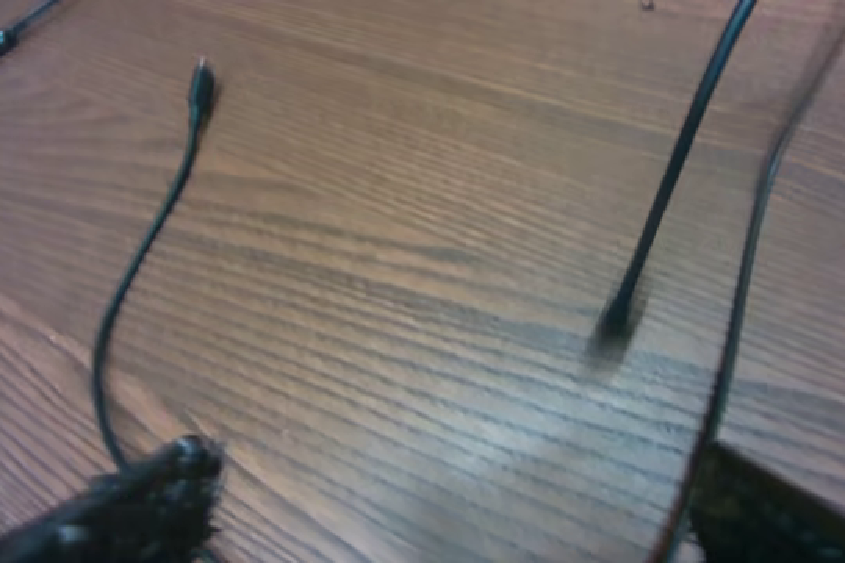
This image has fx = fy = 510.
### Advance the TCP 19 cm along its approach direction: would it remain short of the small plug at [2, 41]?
yes

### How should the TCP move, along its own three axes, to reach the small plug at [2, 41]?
313 mm to the left, then 76 mm up, then 304 mm forward

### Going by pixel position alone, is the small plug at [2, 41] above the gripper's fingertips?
yes

